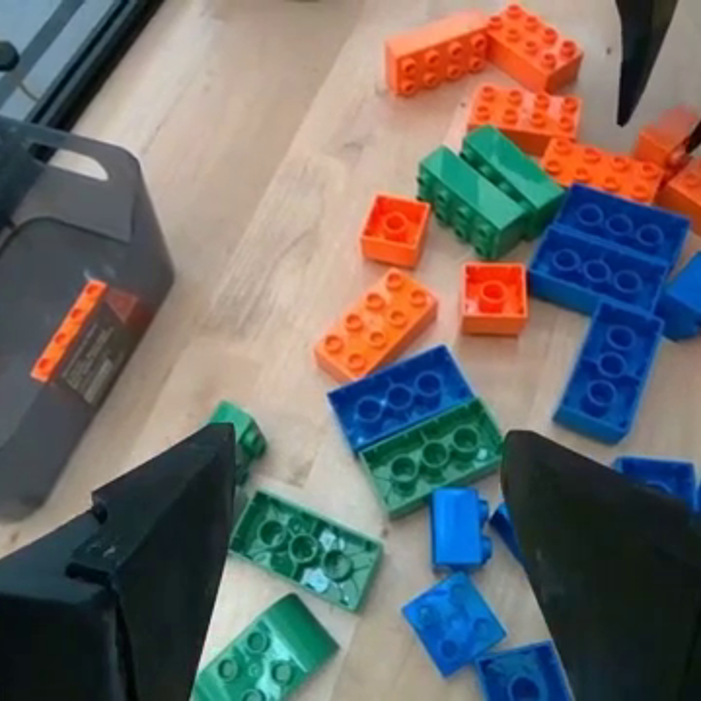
> If the robot clears objects from left to right in the image, which does it pick first, the green studded plastic brick near 322,555 or the green block near 442,454?
the green studded plastic brick
> Project the centers of the green studded plastic brick near 322,555 and the green block near 442,454 onto the image's horizontal axis. Which end of the resulting interval, right or left, comes from the green block near 442,454?
right
